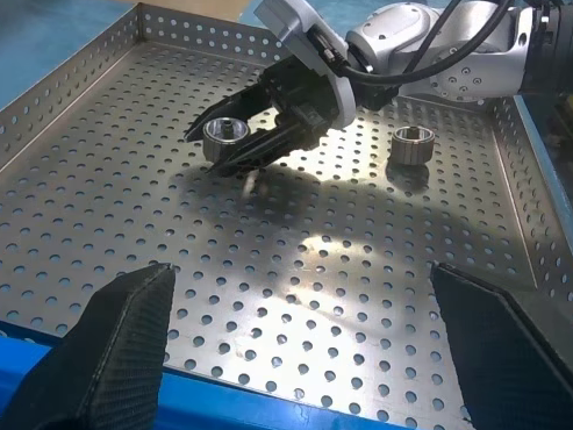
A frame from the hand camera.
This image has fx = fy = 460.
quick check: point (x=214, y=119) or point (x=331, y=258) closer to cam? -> Point (x=331, y=258).
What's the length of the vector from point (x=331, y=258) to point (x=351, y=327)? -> 5.5 centimeters.
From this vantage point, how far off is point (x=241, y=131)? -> 36.3 centimeters.
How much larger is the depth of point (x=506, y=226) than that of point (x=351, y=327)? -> 9.6 centimeters.
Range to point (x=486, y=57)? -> 33.0 centimeters.
